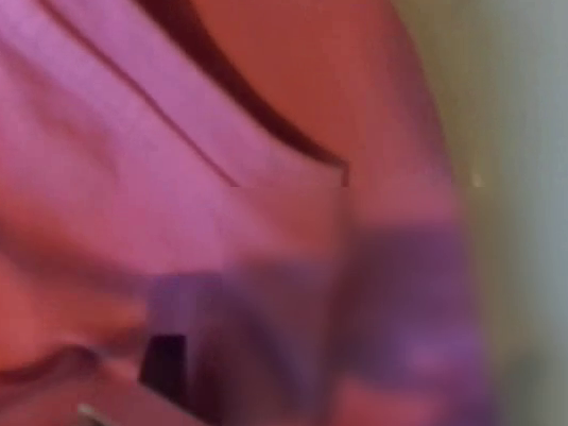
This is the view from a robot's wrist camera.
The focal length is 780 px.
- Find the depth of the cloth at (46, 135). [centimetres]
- It's 15.6 cm away.
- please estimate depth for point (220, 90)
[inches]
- About 6.0 in.
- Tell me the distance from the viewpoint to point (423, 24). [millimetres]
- I'd estimate 161 mm.
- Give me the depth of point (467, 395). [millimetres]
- 172 mm from the camera.
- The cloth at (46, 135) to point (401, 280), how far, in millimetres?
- I get 79 mm.
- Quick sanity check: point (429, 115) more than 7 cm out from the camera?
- yes
